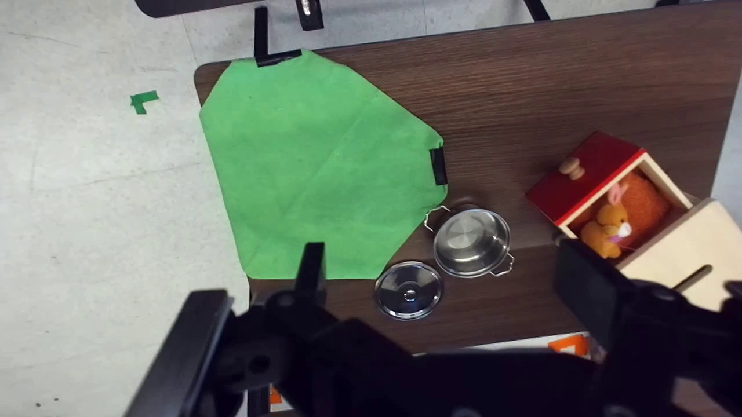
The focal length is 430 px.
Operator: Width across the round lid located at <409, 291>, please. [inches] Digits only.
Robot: 3.6
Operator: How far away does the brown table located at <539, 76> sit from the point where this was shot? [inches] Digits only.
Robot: 18.5
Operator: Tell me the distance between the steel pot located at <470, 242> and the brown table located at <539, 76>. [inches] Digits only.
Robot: 8.4
